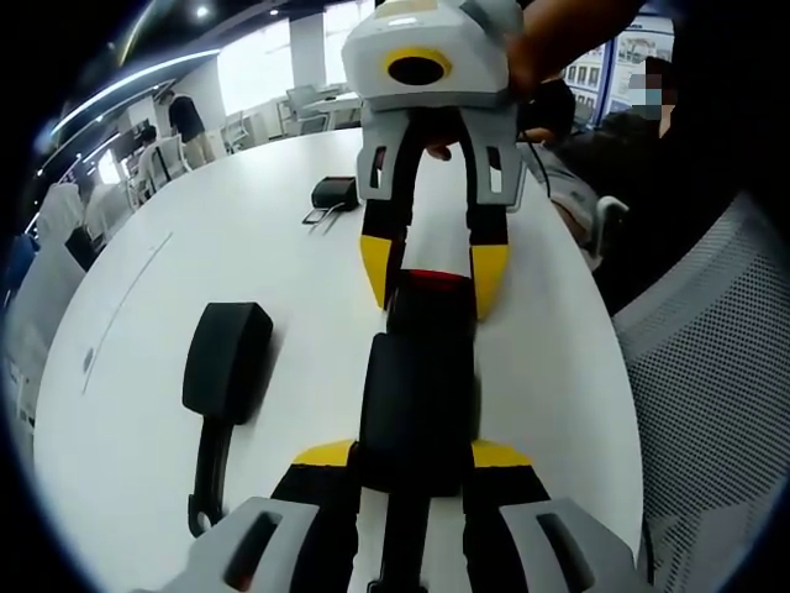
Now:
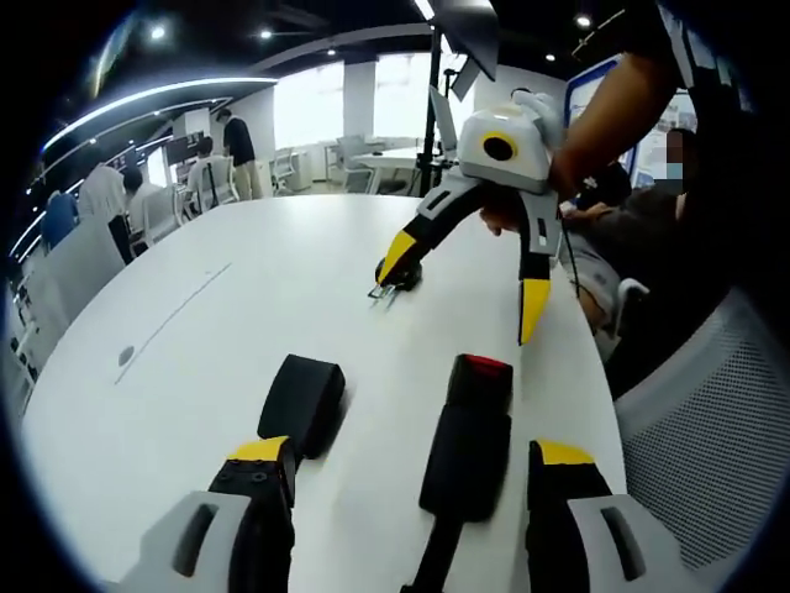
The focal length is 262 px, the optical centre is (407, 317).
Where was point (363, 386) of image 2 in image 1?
[296, 319]
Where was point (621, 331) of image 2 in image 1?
[603, 250]
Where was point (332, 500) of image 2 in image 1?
[268, 475]
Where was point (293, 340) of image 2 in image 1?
[224, 290]
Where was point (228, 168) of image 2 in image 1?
[178, 146]
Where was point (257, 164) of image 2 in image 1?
[208, 135]
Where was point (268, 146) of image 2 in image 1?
[218, 115]
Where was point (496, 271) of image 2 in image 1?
[455, 181]
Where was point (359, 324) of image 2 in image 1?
[293, 256]
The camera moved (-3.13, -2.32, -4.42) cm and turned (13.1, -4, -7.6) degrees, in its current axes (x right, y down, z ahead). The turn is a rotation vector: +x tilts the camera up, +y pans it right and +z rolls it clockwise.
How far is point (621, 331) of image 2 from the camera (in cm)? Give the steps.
Match in image 1: (603, 250)
Lens distortion: too large to triangulate
Depth by eye: about 63.9 cm
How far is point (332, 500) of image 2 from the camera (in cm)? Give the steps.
Match in image 1: (268, 475)
Lens distortion: too large to triangulate
Depth by eye: about 13.8 cm
